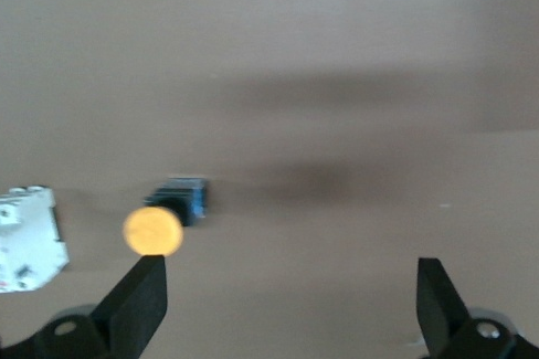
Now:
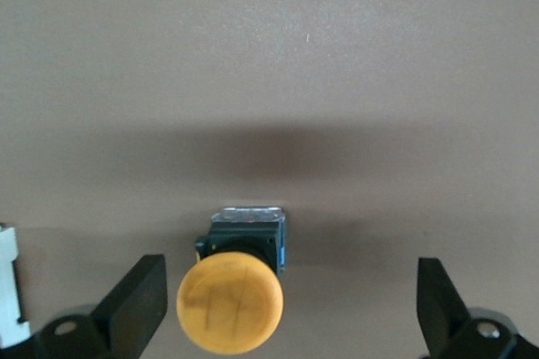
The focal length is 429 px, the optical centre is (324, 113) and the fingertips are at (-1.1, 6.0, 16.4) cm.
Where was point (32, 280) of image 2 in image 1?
[64, 218]
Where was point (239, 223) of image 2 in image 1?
[172, 189]
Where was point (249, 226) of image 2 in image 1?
[177, 191]
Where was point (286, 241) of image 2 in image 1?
[204, 199]
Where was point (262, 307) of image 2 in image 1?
[166, 234]
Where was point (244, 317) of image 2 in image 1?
[158, 239]
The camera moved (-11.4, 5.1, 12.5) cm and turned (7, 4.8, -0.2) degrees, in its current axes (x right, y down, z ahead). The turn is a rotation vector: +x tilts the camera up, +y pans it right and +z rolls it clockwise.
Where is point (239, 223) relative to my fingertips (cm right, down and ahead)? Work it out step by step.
In image 1: (172, 189)
Lens distortion: small
Corrected for the turn = (172, 189) rotated by (-7, -4.8, 0.2) degrees = (124, 248)
Disparity in x = 124 − 239 = -115 px
Pixels from centre = 124 − 324 = -200 px
Depth = (focal length × move right − pixels from centre × move ahead) / disparity = (429 × (-11.4) − (-200) × 12.5) / (-115) = (-4890.6 − (-2500)) / (-115) = -2390.6 / (-115) = 20.8 cm
Right of the camera = (x − centre x) × depth / focal length = (239 − 324) × 20.8 / 429 = -4.1 cm
Down from the camera = (y − centre y) × depth / focal length = (223 − 113) × 20.8 / 429 = 5.3 cm
Offset = (right, down, depth) − fingertips = (-4.1, 5.3, 20.8) − (-1.1, 6.0, 16.4) = (-3.0, -0.7, 4.4) cm
Between the fingers? no
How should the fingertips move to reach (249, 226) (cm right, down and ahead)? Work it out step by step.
In image 1: (177, 191)
Lens distortion: small
Corrected for the turn = (177, 191) rotated by (-7, -4.8, 0.2) degrees = (130, 250)
Disparity in x = 130 − 249 = -119 px
Pixels from centre = 130 − 324 = -194 px
Depth = (focal length × move right − pixels from centre × move ahead) / disparity = (429 × (-11.4) − (-194) × 12.5) / (-119) = (-4890.6 − (-2425)) / (-119) = -2465.6 / (-119) = 20.7 cm
Right of the camera = (x − centre x) × depth / focal length = (249 − 324) × 20.7 / 429 = -3.6 cm
Down from the camera = (y − centre y) × depth / focal length = (226 − 113) × 20.7 / 429 = 5.5 cm
Offset = (right, down, depth) − fingertips = (-3.6, 5.5, 20.7) − (-1.1, 6.0, 16.4) = (-2.5, -0.5, 4.3) cm
Between the fingers? no
